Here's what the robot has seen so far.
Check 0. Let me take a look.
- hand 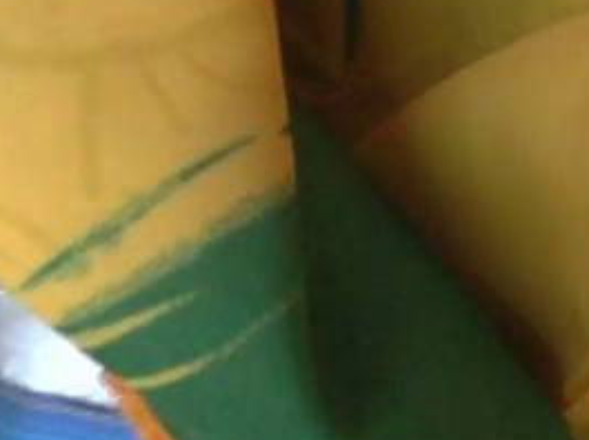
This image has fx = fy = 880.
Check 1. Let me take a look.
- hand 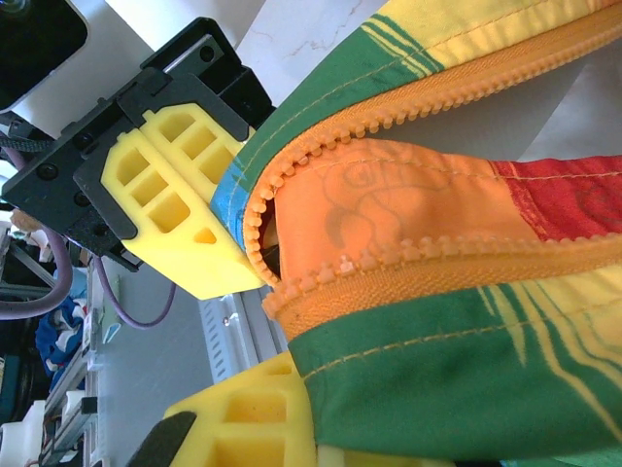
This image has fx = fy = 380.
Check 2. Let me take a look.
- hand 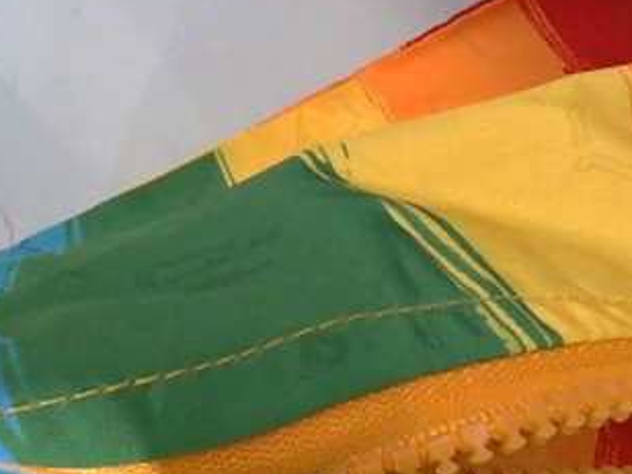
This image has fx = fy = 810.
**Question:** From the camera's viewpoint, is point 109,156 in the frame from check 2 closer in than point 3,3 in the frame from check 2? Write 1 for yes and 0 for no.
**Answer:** 1

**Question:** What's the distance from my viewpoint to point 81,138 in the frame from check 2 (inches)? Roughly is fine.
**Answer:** Point 81,138 in the frame from check 2 sits 13 inches from the camera.

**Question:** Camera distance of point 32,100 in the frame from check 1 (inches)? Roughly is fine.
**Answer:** The picture puts point 32,100 in the frame from check 1 at a depth of 5 inches.

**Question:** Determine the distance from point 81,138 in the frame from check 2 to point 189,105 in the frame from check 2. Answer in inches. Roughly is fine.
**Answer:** Point 189,105 in the frame from check 2 lies at a distance from point 81,138 in the frame from check 2 of about 2 inches.

